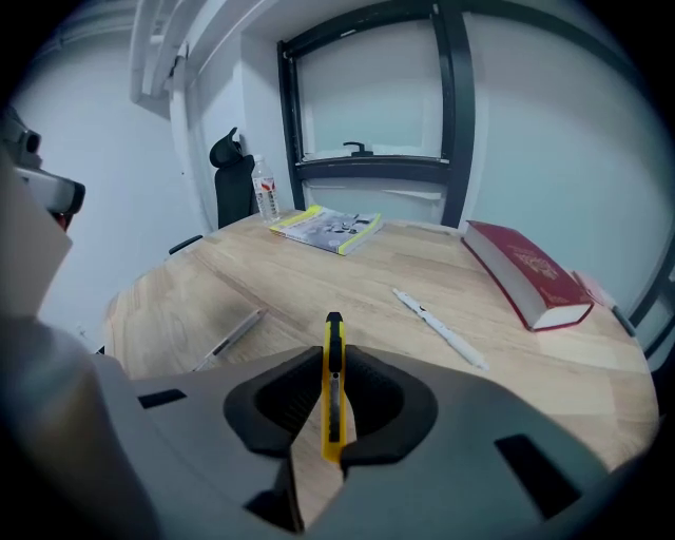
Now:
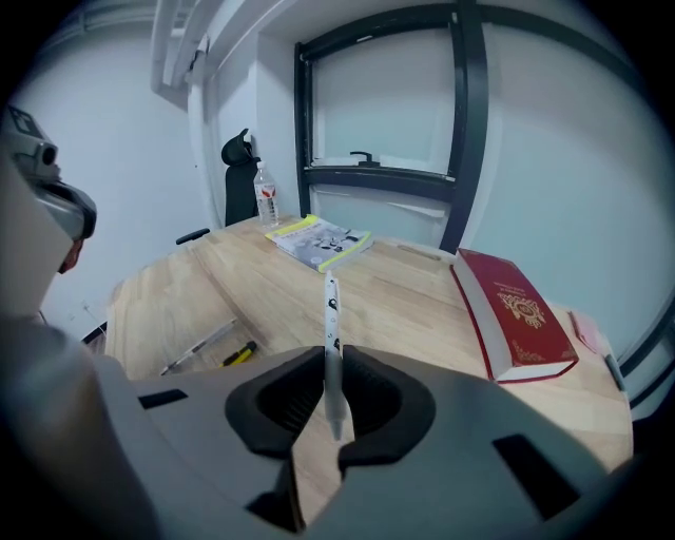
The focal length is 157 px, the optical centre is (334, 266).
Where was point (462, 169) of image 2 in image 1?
[455, 151]
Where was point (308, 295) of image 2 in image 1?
[335, 276]
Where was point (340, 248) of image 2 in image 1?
[354, 230]
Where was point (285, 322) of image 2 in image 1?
[319, 304]
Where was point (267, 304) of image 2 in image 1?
[292, 290]
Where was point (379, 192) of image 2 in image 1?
[374, 181]
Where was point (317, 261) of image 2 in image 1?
[336, 243]
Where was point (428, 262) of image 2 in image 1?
[439, 237]
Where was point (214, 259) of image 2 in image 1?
[219, 257]
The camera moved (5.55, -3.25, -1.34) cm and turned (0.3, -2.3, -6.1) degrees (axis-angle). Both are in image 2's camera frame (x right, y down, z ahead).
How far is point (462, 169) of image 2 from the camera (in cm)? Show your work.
In image 1: (455, 151)
Lens distortion: too large to triangulate
Depth by eye ≈ 43.7 cm
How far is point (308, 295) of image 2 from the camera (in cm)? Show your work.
In image 1: (335, 276)
Lens distortion: small
Without the rotation = (335, 276) rotated by (-0.3, 2.3, 6.1) degrees = (340, 277)
Disparity in x = 340 − 308 = 32 px
Pixels from centre = 340 − 334 = 6 px
Depth = (focal length × move right − pixels from centre × move ahead) ÷ disparity = (157 × 5.55 − 6 × (-1.34)) ÷ 32 = (871.35 − (-8.04)) ÷ 32 = 879.39 ÷ 32 = 27.5 cm
